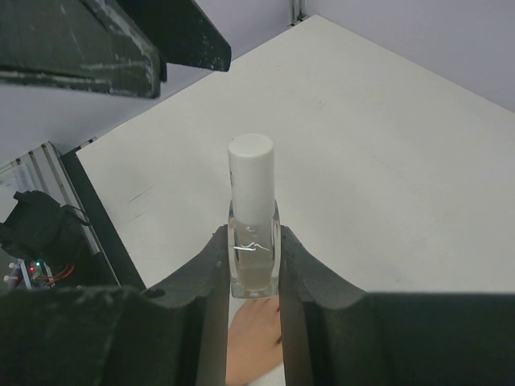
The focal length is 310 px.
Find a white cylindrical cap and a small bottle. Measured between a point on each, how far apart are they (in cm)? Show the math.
White cylindrical cap: at (251, 150), depth ≈ 10.4 cm
Small bottle: at (254, 227), depth ≈ 11.9 cm
Offset across the image ≈ 2.7 cm
Depth offset = 11.9 - 10.4 = 1.5 cm
Straight-line distance = sqrt(offset across the image^2 + depth offset^2) = sqrt(2.7^2 + 1.5^2) = 3.1 cm
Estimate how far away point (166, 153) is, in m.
0.64
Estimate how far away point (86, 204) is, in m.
0.60
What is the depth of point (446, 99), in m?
0.61
